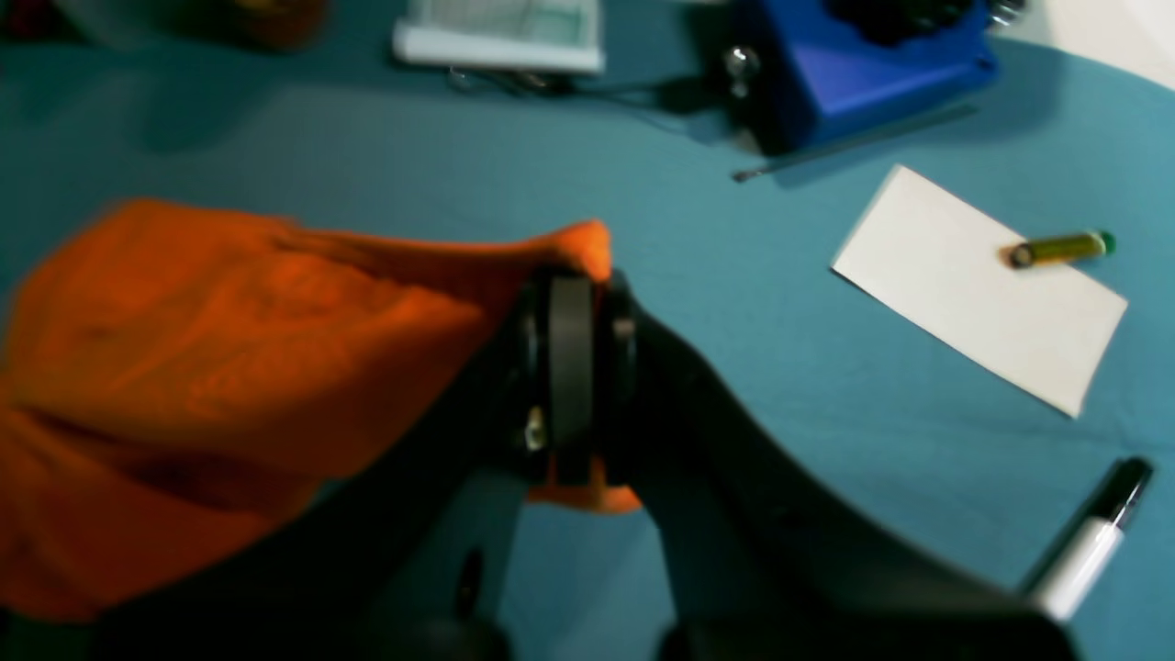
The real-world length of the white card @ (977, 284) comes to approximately 0.141 meters.
